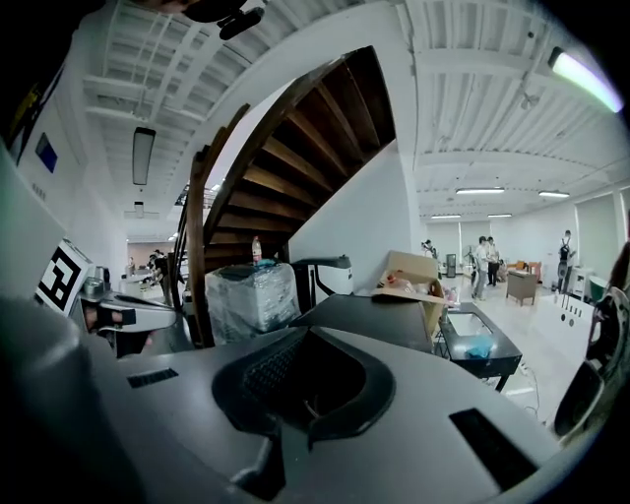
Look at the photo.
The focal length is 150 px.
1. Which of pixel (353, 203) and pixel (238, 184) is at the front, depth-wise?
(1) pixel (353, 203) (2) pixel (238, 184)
2
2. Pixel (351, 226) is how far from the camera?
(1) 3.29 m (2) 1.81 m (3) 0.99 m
2
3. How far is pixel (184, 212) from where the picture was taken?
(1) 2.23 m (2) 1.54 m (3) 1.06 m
2
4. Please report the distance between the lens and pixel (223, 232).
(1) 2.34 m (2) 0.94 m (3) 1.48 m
3
